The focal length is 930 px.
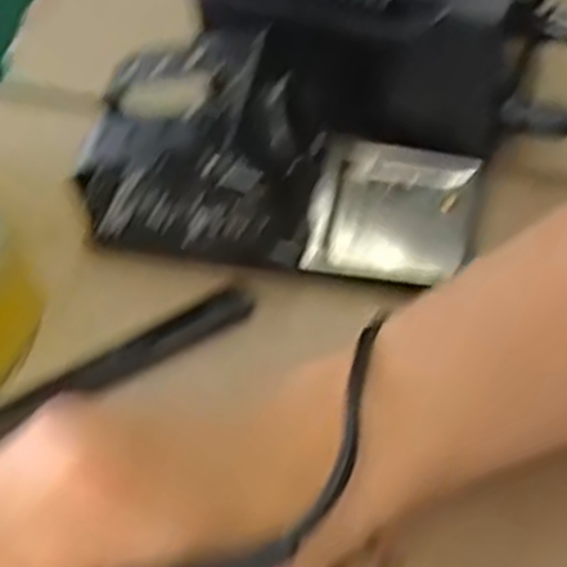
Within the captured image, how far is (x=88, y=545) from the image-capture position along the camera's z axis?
0.732 ft

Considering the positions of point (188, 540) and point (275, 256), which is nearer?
point (188, 540)

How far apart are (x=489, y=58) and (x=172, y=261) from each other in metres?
0.154

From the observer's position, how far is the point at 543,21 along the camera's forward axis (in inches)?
16.24

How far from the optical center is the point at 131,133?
36.0 centimetres

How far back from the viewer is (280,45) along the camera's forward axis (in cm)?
39.8

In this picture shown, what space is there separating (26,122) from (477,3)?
0.716 feet

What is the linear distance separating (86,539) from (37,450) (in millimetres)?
30

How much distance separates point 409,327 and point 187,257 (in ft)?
0.440

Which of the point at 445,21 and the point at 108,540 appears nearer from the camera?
the point at 108,540

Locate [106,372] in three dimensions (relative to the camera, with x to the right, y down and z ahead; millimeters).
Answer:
(-68, 34, 360)

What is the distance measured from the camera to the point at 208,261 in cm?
39.4

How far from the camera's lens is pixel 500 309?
0.294m

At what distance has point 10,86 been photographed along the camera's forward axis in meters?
0.467

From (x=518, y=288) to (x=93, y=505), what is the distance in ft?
0.488

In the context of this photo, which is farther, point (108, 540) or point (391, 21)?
point (391, 21)

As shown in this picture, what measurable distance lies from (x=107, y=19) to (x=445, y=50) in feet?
0.643

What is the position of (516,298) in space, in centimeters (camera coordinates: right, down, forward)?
(7.4, 0.5, 29.4)

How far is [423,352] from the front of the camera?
28.9 cm

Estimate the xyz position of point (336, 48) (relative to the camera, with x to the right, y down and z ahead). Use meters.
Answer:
(0.022, -0.098, 0.392)

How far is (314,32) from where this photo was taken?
0.389 m

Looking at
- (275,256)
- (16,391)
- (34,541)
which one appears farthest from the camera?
(275,256)

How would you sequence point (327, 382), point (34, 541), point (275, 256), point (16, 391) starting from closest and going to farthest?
point (34, 541), point (327, 382), point (16, 391), point (275, 256)
